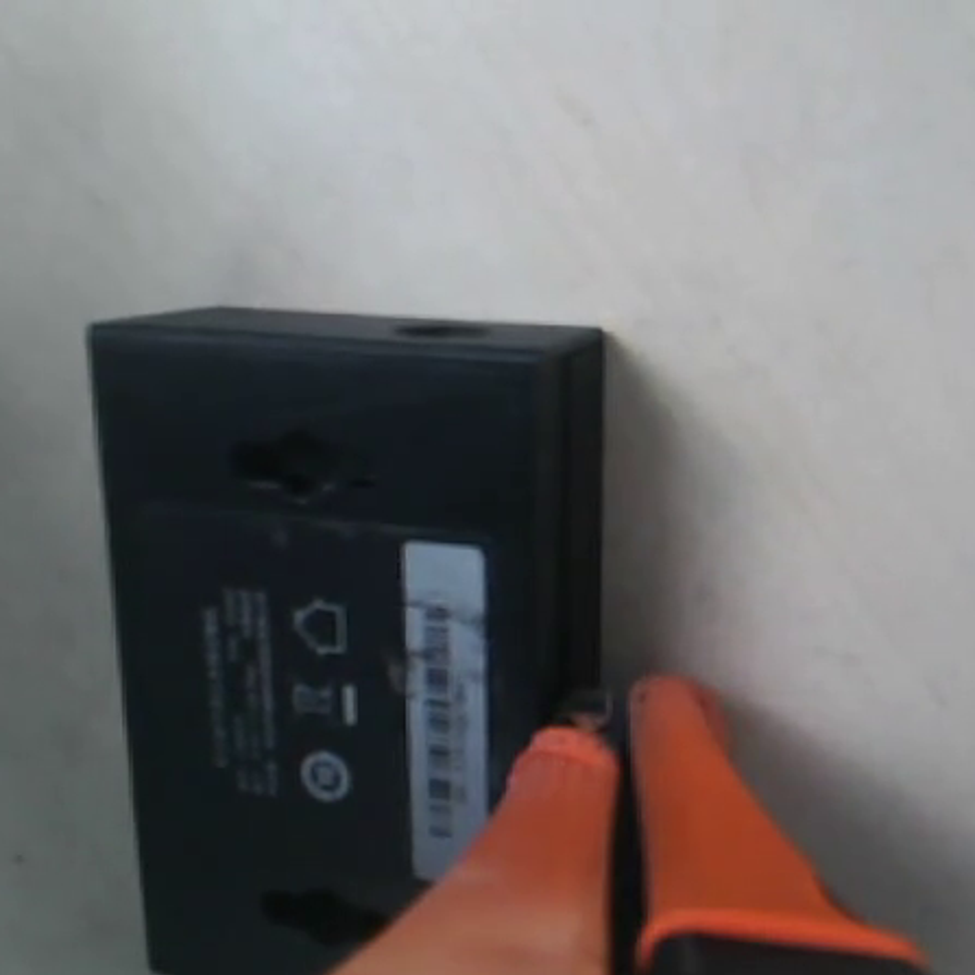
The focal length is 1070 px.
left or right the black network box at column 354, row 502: Left
